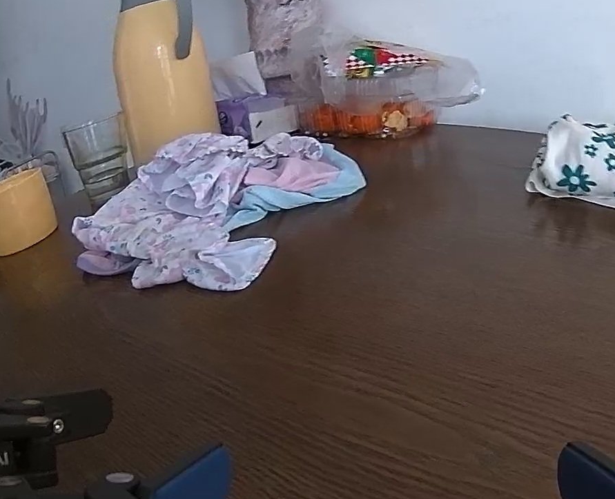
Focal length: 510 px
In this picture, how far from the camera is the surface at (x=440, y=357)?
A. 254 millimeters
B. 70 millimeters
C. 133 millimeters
A
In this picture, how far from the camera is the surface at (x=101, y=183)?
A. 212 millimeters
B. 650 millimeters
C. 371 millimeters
B
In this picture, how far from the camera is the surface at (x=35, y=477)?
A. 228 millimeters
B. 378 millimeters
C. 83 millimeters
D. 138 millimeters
D
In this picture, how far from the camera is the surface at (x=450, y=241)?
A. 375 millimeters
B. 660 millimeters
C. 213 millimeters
A
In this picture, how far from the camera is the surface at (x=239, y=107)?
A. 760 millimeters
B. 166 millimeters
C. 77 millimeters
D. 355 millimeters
A
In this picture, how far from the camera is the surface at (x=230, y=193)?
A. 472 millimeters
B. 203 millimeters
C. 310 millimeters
A
